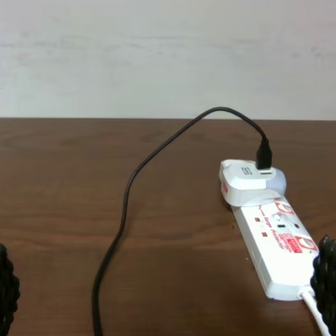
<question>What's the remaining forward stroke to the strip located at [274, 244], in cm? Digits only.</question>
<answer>17.0</answer>
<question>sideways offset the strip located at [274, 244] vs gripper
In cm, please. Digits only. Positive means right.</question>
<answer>+11.3</answer>
